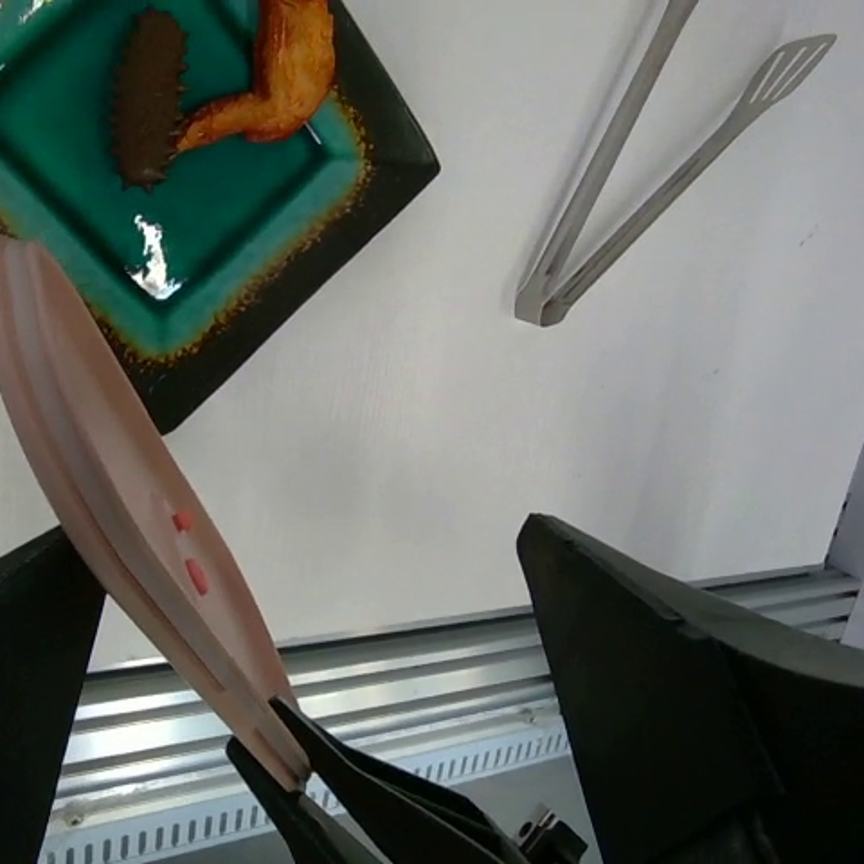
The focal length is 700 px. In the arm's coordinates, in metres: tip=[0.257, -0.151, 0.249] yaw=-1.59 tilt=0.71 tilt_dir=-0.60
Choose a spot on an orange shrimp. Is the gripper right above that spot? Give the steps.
Orange shrimp: at (274, 72)
Where the gripper would land: (131, 356)
Gap right in the image: about 0.070 m
Gap up in the image: about 0.129 m
Image right, in the arm's axes = (cos(yaw), sin(yaw)) = (cos(-1.59), sin(-1.59)) = (-0.019, -1.000)
Image up, in the arm's axes = (-sin(yaw), cos(yaw)) = (1.000, -0.019)
Move = gap right * image right + gap up * image up = 0.070 * (-0.019, -1.000) + 0.129 * (1.000, -0.019) = (0.128, -0.072) m
New position = tip + move = (0.257, -0.151) + (0.128, -0.072) = (0.385, -0.223) m
Length of the move = sqrt(0.128^2 + (-0.072)^2) = 0.147 m
Lined up (within 0.02 m)? 0.147 >= 0.02, so no
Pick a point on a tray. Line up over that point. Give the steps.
Tray: at (382, 164)
Where the gripper would land: (131, 356)
Gap right in the image: about 0.132 m
Gap up in the image: about 0.094 m
Image right, in the arm's axes = (cos(yaw), sin(yaw)) = (cos(-1.59), sin(-1.59)) = (-0.019, -1.000)
Image up, in the arm's axes = (-sin(yaw), cos(yaw)) = (1.000, -0.019)
Move = gap right * image right + gap up * image up = 0.132 * (-0.019, -1.000) + 0.094 * (1.000, -0.019) = (0.091, -0.134) m
New position = tip + move = (0.257, -0.151) + (0.091, -0.134) = (0.348, -0.285) m
Length of the move = sqrt(0.091^2 + (-0.134)^2) = 0.162 m
Lined up to begin with (within 0.02 m)? 0.162 >= 0.02, so no
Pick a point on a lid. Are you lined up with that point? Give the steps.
Lid: at (103, 522)
Where the gripper would land: (131, 356)
Gap right in the image: about -0.043 m
Gap up in the image: about 0.005 m (measured in the arm's xy plane; from this camera angle, the point appears below the landing spot)
Image right, in the arm's axes = (cos(yaw), sin(yaw)) = (cos(-1.59), sin(-1.59)) = (-0.019, -1.000)
Image up, in the arm's axes = (-sin(yaw), cos(yaw)) = (1.000, -0.019)
Move = gap right * image right + gap up * image up = -0.043 * (-0.019, -1.000) + 0.005 * (1.000, -0.019) = (0.006, 0.043) m
New position = tip + move = (0.257, -0.151) + (0.006, 0.043) = (0.263, -0.108) m
Length of the move = sqrt(0.006^2 + 0.043^2) = 0.043 m
Lined up (within 0.02 m)? 0.043 >= 0.02, so no
